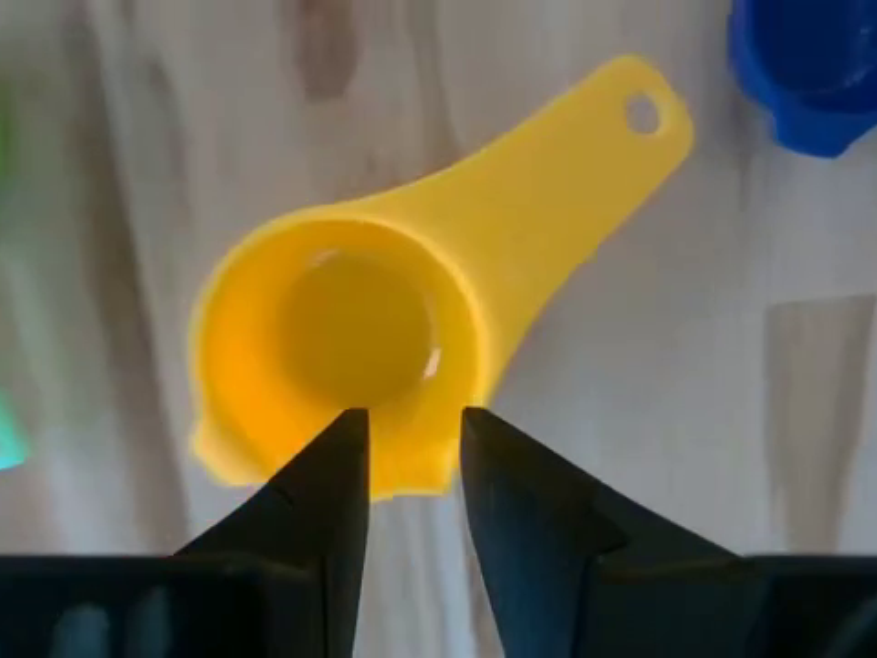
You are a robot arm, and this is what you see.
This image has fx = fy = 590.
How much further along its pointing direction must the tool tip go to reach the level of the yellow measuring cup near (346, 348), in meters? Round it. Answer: Approximately 0.07 meters
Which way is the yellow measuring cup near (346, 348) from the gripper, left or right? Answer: Left
